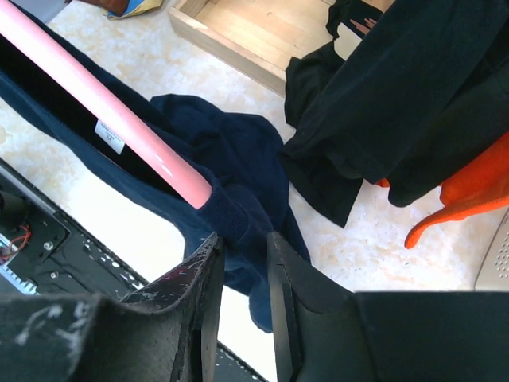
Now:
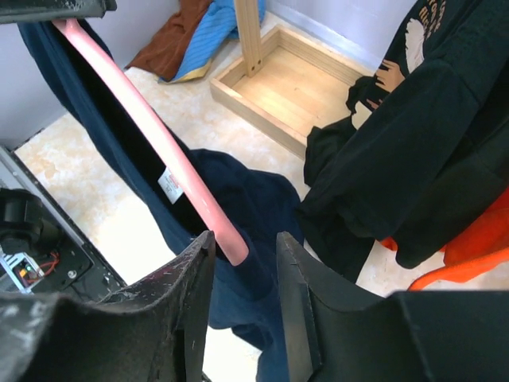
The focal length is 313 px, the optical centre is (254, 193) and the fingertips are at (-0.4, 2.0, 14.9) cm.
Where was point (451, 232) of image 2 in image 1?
[452, 168]
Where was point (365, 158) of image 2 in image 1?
[359, 94]
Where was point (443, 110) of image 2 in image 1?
[462, 22]
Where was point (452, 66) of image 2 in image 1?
out of view
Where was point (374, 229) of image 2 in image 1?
[367, 171]
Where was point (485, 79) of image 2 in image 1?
out of view
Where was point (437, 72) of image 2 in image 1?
out of view
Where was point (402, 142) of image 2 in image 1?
[406, 70]
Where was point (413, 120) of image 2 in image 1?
[421, 40]
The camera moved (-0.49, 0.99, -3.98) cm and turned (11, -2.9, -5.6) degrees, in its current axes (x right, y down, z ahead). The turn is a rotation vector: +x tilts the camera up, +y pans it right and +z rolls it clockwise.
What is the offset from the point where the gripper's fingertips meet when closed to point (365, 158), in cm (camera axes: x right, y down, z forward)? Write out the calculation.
In image 1: (359, 94)
Lens distortion: small
With the camera's turn undone = (359, 94) rotated by (-11, 2.9, 5.6) degrees = (379, 167)
Shift in x = 379 - 365 = 14 px
Pixels from centre = 379 - 254 = 125 px
Depth = (focal length * move right - pixels from centre * move ahead) / shift = (313 * (-0.49) - 125 * (-3.98)) / 14 = (-153.37 - (-497.5)) / 14 = 344.13 / 14 = 24.6 cm
Right of the camera = (x - centre x) * depth / focal length = (365 - 254) * 24.6 / 313 = 8.7 cm
Down from the camera = (y - centre y) * depth / focal length = (158 - 193) * 24.6 / 313 = -2.8 cm
From the fingertips = (right, down, depth) - fingertips = (8.7, -2.8, 24.6) - (-0.4, 2.0, 14.9) = (9.1, -4.8, 9.7) cm
If I closed now, would that point be between the fingertips? no
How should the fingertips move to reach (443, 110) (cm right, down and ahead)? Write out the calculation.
In image 1: (462, 22)
Lens distortion: small
With the camera's turn undone = (462, 22) rotated by (-11, 2.9, 5.6) degrees = (481, 109)
Shift in x = 481 - 443 = 38 px
Pixels from centre = 481 - 254 = 227 px
Depth = (focal length * move right - pixels from centre * move ahead) / shift = (313 * (-0.49) - 227 * (-3.98)) / 38 = (-153.37 - (-903.46)) / 38 = 750.09 / 38 = 19.7 cm
Right of the camera ≈ 12.1 cm
Down from the camera ≈ -5.3 cm
From the fingertips = (right, down, depth) - fingertips = (12.1, -5.3, 19.7) - (-0.4, 2.0, 14.9) = (12.5, -7.3, 4.8) cm
If I closed now, would that point be between the fingertips? no
